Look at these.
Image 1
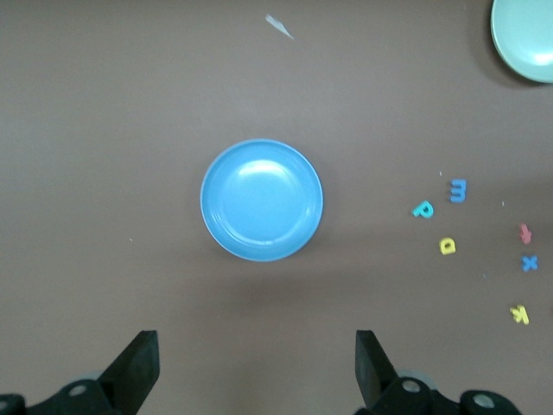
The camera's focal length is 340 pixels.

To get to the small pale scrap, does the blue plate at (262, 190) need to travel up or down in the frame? Up
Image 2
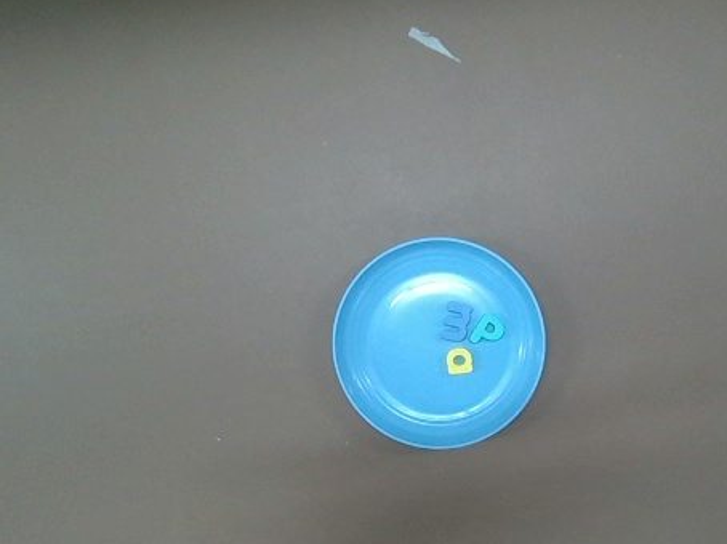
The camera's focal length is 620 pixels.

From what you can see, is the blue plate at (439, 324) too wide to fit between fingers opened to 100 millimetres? Yep
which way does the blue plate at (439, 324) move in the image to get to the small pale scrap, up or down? Up
